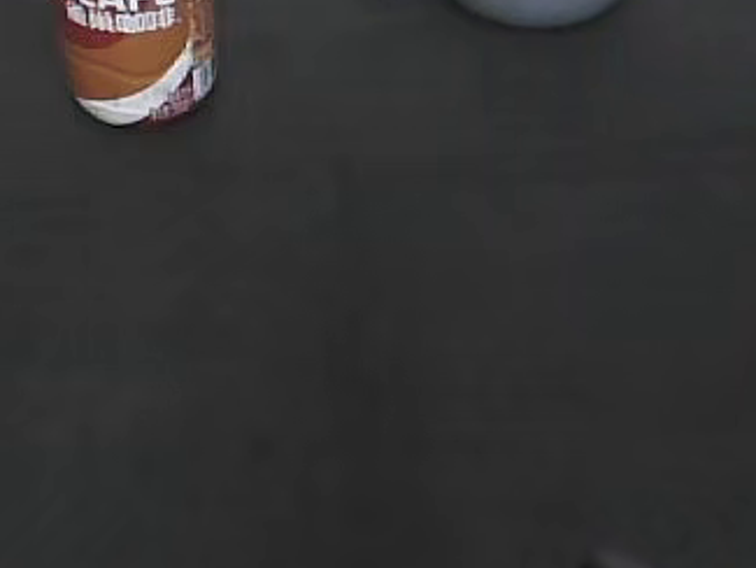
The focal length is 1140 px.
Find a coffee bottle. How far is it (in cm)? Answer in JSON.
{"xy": [129, 5], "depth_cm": 32.3}
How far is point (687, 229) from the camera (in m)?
0.328
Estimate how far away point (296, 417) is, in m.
0.291
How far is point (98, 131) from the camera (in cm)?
36.3
